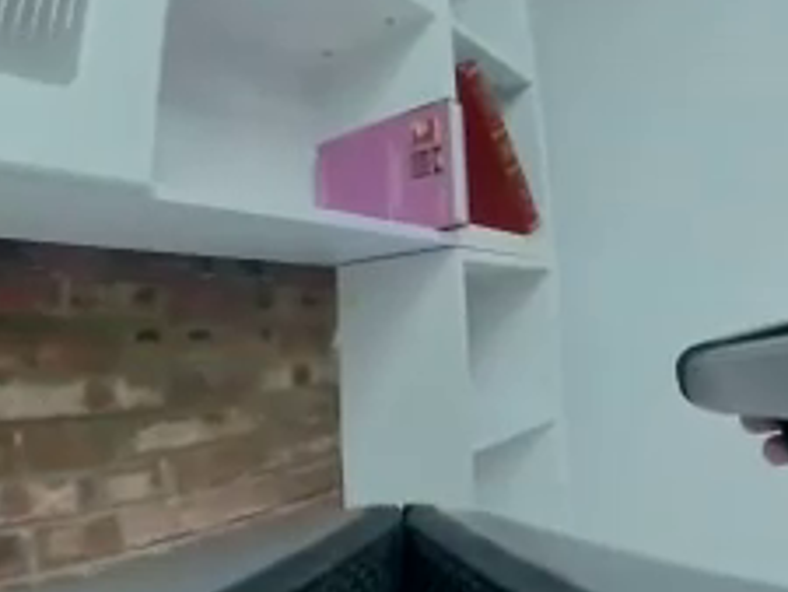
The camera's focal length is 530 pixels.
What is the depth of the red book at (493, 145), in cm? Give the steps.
Actual size: about 22.2 cm
Edge pixels: (484, 79), (505, 228)
Apparent size = sqrt((505 - 484)^2 + (228 - 79)^2) = 150 px
Distance from the camera = focal length * actual size / apparent size = 530 * 22.2 / 150 = 78.4 cm
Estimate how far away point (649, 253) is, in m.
1.054
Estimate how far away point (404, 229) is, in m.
0.581
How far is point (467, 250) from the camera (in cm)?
67.7
